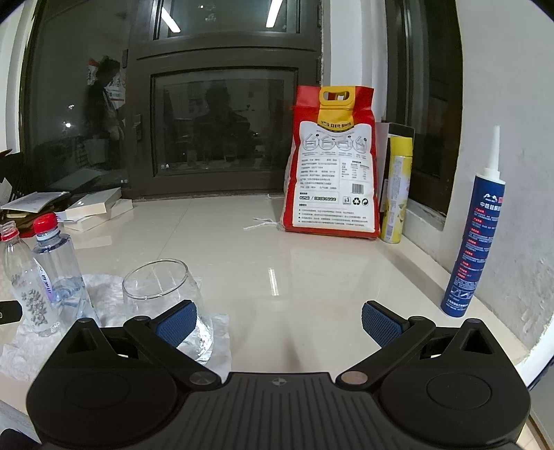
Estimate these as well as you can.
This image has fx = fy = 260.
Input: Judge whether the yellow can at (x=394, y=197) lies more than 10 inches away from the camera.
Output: yes
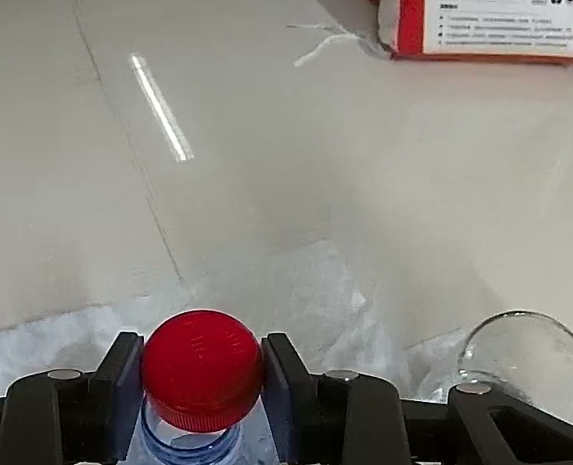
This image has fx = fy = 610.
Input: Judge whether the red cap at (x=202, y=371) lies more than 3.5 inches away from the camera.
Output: yes
